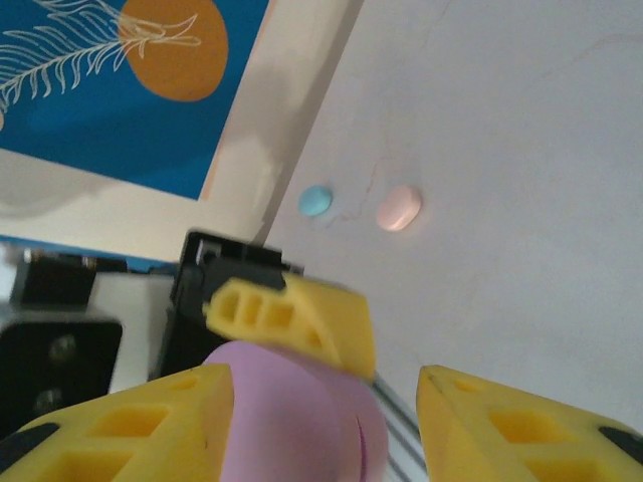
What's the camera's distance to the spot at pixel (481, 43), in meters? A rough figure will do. Close to 0.45 meters.
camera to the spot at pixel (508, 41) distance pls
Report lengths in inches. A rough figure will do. Its depth is about 17 inches.
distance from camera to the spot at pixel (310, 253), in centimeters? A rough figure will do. Close to 62 centimeters.
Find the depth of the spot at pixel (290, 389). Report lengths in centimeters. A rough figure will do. I'd estimate 10 centimeters.
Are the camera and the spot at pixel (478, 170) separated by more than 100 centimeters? no
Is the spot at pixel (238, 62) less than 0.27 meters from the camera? no
